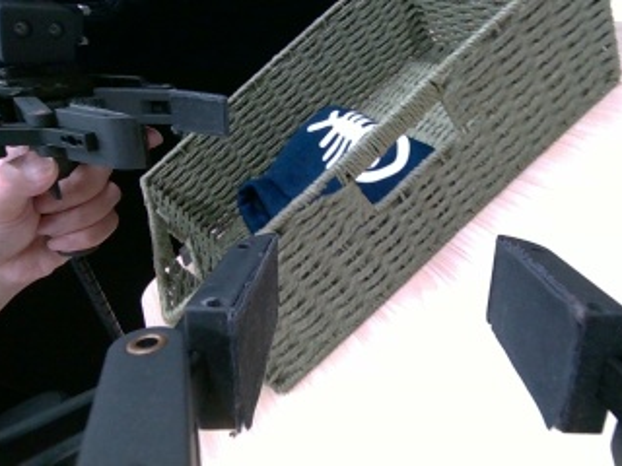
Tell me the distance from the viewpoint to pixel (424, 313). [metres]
0.304
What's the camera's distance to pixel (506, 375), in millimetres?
244
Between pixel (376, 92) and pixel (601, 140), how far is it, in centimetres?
28.7
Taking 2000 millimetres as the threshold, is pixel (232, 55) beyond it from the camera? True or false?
false
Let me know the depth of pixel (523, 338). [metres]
0.084
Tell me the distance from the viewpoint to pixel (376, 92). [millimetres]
531
